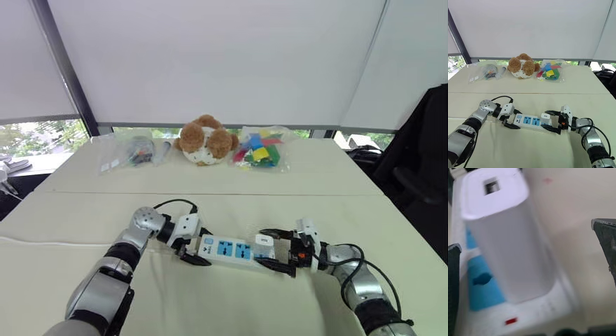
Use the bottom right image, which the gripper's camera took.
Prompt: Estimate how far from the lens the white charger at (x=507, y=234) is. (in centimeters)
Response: 7.5 centimeters

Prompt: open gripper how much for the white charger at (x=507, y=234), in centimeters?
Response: 2.3 centimeters

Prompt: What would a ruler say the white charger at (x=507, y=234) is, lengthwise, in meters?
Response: 0.065 meters

